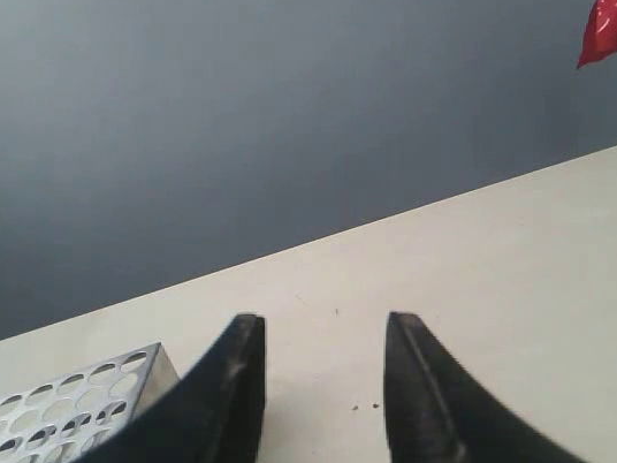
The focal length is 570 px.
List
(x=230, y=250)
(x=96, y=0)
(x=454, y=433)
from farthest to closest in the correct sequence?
(x=230, y=250)
(x=96, y=0)
(x=454, y=433)

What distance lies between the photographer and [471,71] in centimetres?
88.0

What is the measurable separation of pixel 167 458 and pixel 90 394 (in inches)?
15.23

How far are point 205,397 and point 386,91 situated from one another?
85.8cm

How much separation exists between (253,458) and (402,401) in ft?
0.102

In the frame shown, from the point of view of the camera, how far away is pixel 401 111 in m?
0.908

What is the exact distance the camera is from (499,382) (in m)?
0.403

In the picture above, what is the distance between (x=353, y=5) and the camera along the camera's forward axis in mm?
837

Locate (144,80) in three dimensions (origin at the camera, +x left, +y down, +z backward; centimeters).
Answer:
(25.5, -23.6, -88.7)

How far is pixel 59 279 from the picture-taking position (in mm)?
1058

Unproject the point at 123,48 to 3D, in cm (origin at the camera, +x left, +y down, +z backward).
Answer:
(28.1, -27.9, -86.8)

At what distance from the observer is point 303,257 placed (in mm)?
685

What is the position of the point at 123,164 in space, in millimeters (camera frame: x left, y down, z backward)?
(305, -112, -950)

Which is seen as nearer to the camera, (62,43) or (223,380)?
(223,380)

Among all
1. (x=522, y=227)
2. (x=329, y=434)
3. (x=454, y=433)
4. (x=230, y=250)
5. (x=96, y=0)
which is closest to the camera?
(x=454, y=433)

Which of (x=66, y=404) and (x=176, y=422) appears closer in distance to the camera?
(x=176, y=422)

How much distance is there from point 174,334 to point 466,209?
35.6 centimetres

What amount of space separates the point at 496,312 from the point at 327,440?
0.173 metres

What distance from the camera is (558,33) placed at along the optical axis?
0.855 m

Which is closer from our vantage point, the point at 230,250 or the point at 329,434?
the point at 329,434

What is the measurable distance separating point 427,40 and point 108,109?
513 millimetres

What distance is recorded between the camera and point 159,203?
38.65 inches

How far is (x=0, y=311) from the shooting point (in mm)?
1091
